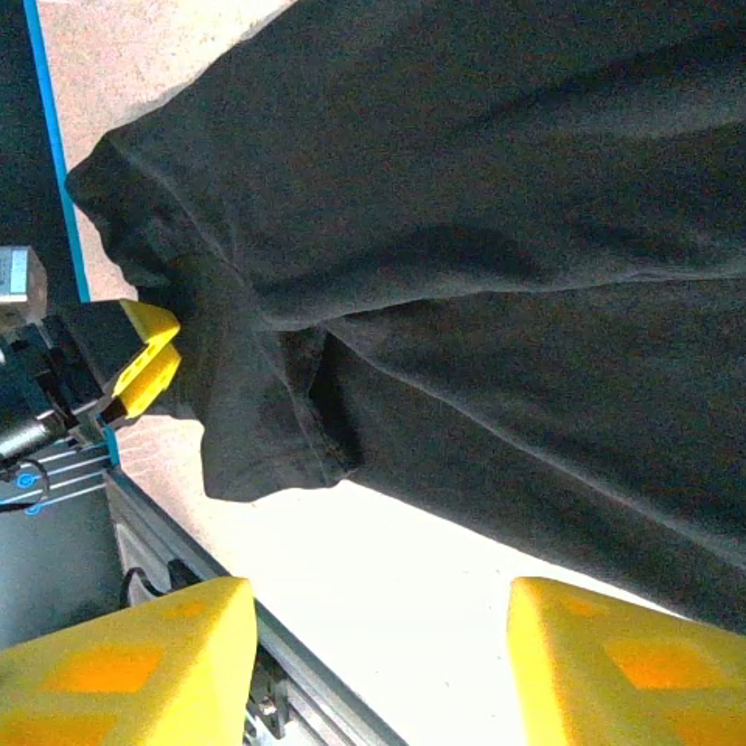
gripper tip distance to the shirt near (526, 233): 145 mm
